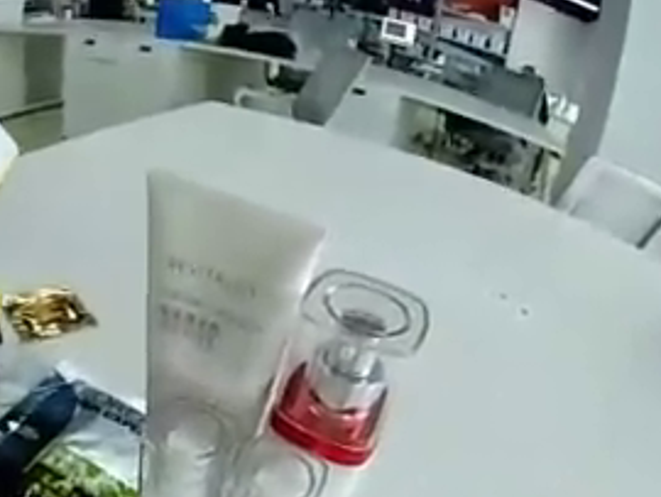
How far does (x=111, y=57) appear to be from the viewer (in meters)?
2.566

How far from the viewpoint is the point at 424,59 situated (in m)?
4.653

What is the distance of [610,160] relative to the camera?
2.396m

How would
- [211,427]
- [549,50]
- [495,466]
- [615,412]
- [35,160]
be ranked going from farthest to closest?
1. [549,50]
2. [35,160]
3. [615,412]
4. [495,466]
5. [211,427]

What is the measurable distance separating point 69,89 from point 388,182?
2.580 meters

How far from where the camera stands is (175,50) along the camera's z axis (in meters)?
2.471

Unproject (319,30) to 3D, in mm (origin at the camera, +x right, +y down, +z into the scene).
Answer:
(1, -2037, 4603)

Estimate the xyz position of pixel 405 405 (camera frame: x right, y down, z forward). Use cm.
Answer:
(6.0, 11.4, 37.7)

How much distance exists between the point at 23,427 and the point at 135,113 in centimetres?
267.0

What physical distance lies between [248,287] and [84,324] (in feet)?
0.871

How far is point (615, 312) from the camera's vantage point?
26.16 inches

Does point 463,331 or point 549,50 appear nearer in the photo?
point 463,331

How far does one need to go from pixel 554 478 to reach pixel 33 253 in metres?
0.496

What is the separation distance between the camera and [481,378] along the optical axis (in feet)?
1.419

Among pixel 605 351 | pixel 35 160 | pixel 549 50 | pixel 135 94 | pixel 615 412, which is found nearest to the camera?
pixel 615 412

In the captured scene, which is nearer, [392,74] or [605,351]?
[605,351]

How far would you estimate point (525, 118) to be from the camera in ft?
10.013

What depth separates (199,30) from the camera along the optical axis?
2525mm

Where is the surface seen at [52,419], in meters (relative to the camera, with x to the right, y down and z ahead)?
(-0.164, 0.103, 0.267)

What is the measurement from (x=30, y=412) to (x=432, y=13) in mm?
5166

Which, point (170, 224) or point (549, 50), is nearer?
point (170, 224)

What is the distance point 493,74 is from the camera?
333.2 cm

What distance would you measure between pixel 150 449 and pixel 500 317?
1.533ft
